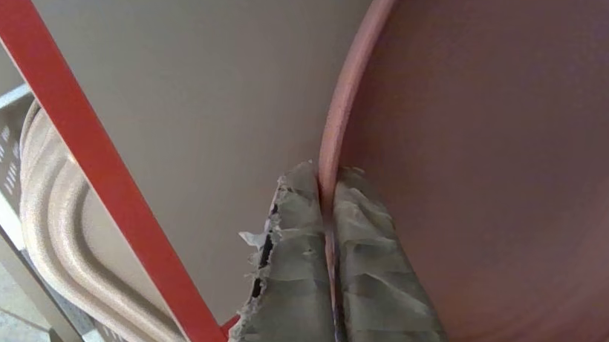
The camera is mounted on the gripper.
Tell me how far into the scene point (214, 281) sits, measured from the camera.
Around 14.1 cm
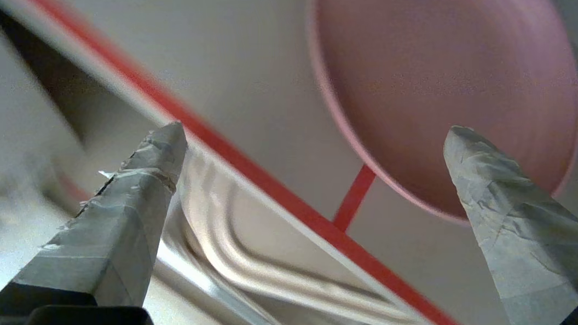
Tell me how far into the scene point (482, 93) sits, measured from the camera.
Around 23.3 cm
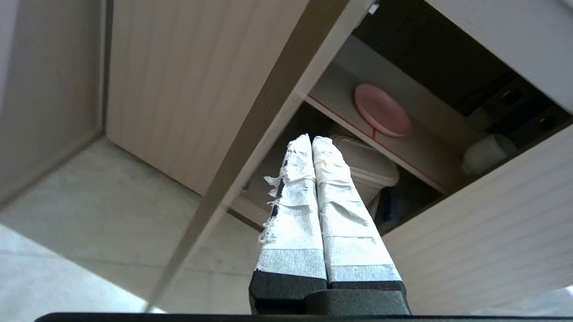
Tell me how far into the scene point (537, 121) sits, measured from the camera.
Around 85.1 cm
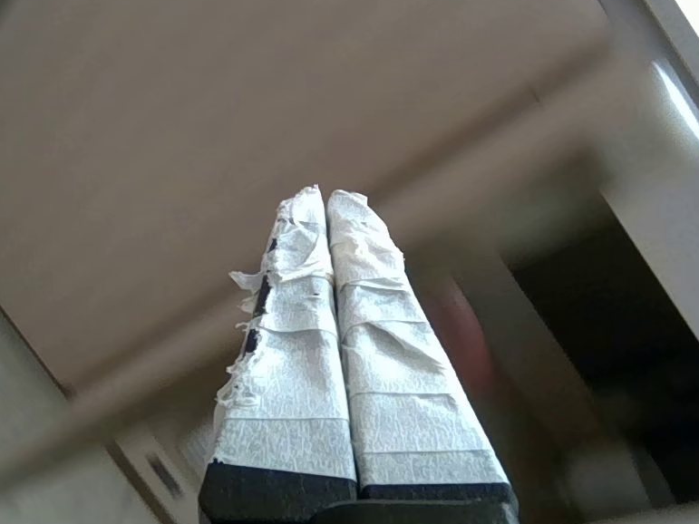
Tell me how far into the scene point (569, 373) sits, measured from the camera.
Around 100.9 cm
